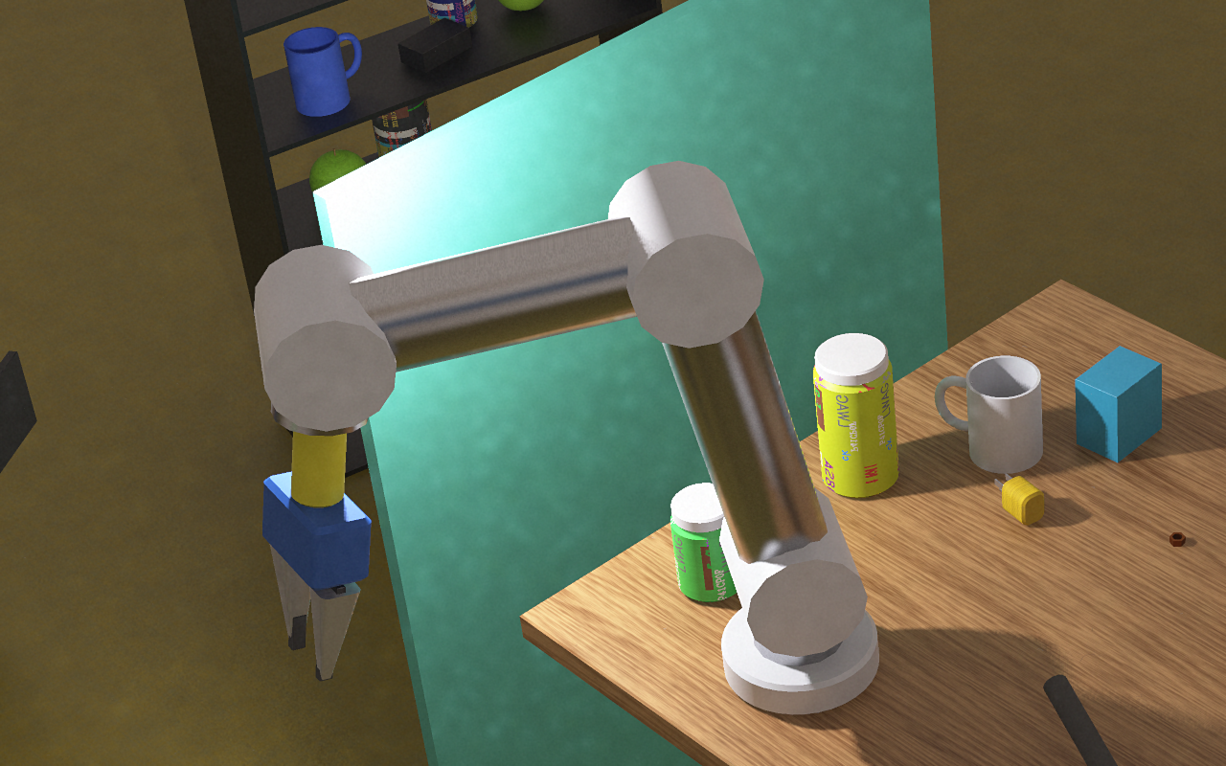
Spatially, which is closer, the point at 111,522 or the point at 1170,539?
the point at 1170,539

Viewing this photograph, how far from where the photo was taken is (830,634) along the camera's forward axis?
2533 millimetres

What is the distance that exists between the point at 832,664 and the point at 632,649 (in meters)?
0.203

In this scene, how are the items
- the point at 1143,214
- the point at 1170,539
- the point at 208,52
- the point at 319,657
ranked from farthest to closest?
the point at 1143,214
the point at 208,52
the point at 1170,539
the point at 319,657

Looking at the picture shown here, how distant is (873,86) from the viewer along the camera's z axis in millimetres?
3050

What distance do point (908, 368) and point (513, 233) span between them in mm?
663

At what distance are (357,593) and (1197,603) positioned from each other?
0.768 metres

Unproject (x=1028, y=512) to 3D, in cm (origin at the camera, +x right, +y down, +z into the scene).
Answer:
(39.1, 12.2, 273.7)

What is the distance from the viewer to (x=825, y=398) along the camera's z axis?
2751 millimetres

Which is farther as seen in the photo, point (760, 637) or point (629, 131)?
point (629, 131)

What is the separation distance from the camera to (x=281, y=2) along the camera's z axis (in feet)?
12.224

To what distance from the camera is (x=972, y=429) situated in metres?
2.812

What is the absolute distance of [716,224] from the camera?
90.41 inches

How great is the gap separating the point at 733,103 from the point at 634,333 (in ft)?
0.833

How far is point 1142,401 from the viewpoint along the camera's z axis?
9.192 feet

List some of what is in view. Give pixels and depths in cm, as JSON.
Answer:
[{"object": "mug", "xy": [999, 413], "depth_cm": 277.6}, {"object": "jar", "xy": [700, 545], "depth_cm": 266.3}]

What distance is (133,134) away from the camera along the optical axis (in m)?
4.955

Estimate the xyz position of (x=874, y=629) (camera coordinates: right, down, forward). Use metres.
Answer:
(0.235, 0.221, 2.603)
